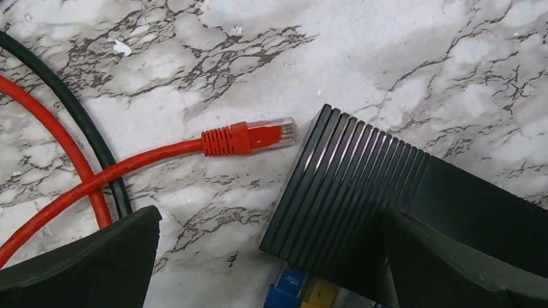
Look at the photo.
the yellow plug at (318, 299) left or right of hand:
right
the yellow plug distance to camera:
6.2 in
